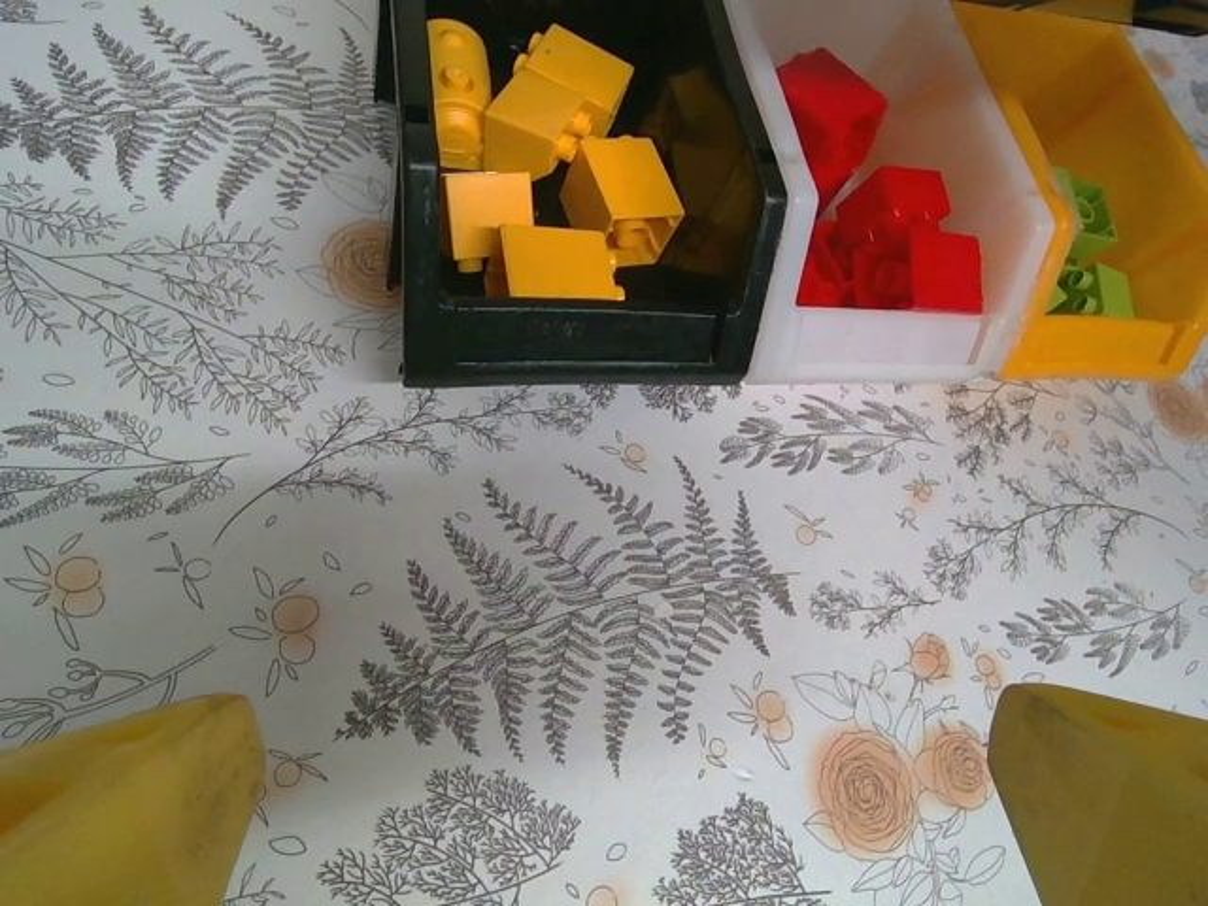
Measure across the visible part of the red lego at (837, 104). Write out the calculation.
Real size ~ 5.5 cm
Edges: (821, 50), (857, 169)
Size in pixels = sqrt((857 - 821)**2 + (169 - 50)**2) = 124 px
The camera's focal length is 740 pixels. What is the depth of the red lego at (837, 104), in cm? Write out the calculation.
Depth = focal length * real size / size in pixels = 740 * 5.5 / 124 = 32.8 cm
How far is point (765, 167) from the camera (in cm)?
23.7
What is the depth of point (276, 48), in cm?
29.4
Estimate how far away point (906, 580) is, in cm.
28.8
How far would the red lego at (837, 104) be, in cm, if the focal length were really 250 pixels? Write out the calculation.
Depth = focal length * real size / size in pixels = 250 * 5.5 / 124 = 11.1 cm
